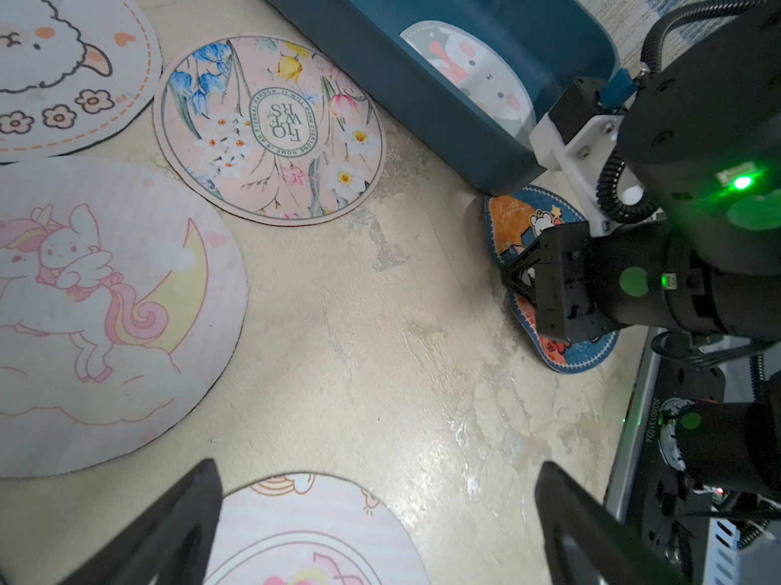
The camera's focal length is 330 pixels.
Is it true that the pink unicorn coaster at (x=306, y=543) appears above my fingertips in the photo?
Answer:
no
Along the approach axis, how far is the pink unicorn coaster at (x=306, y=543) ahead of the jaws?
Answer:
4.6 centimetres
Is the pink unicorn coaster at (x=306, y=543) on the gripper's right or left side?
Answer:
left
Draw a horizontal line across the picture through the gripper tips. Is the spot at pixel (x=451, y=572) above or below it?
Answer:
below
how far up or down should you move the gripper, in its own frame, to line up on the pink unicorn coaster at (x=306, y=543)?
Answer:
11.9 centimetres down
